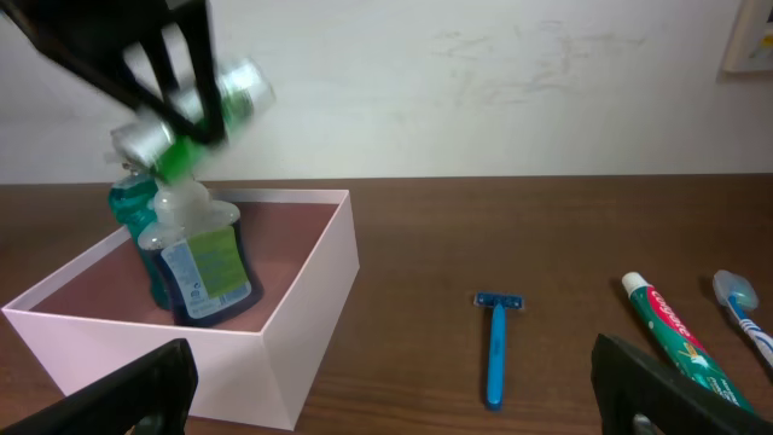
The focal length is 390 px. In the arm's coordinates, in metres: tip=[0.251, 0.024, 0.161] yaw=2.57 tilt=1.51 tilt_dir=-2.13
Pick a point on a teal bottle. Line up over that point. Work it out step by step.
Teal bottle: pixel (134, 204)
Where the gripper would land: below the picture
Error right in the picture ~ -0.217 m
Error up in the picture ~ 0.225 m
Picture right, in the arm's axes = (cos(yaw), sin(yaw)) = (cos(2.57), sin(2.57)) = (-0.841, 0.541)
Picture up, in the arm's axes = (-sin(yaw), cos(yaw)) = (-0.541, -0.841)
Move = error right * picture right + error up * picture up = -0.217 * (-0.841, 0.541) + 0.225 * (-0.541, -0.841) = (0.061, -0.307) m
Goal = tip + move = (0.251, 0.024) + (0.061, -0.307) = (0.312, -0.283) m
Distance to move = sqrt(0.061**2 + (-0.307)**2) = 0.313 m
Lined up to begin with (within 0.02 m)? 0.313 >= 0.02, so no
